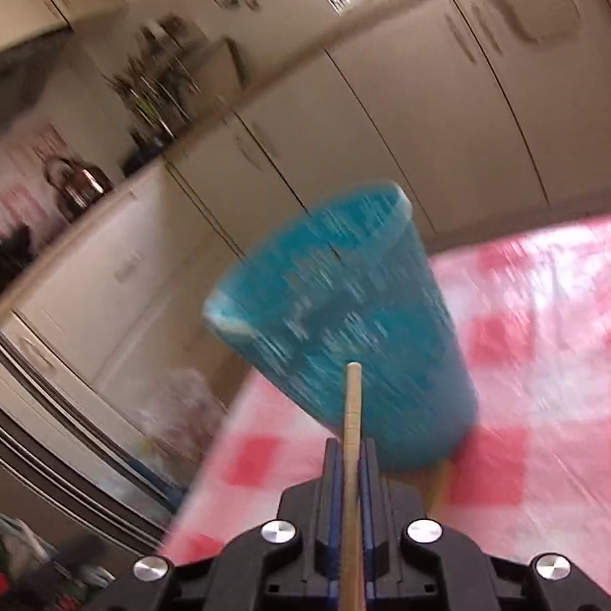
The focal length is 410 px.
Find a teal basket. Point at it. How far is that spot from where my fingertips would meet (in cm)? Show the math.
Where the fingertips would meet: at (355, 465), depth: about 12.9 cm
Teal basket: at (342, 286), depth: about 18.1 cm
Forward = object depth - fingertip depth = 18.1 - 12.9 = 5.2 cm
Right of the fingertips: about -0.5 cm
Down from the fingertips: about -6.6 cm
Distance = sqrt(forward^2 + right^2 + down^2) = sqrt(5.2^2 + (-0.5)^2 + (-6.6)^2) = 8.4 cm
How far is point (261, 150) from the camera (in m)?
1.179
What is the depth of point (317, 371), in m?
0.205
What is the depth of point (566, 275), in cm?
31.8
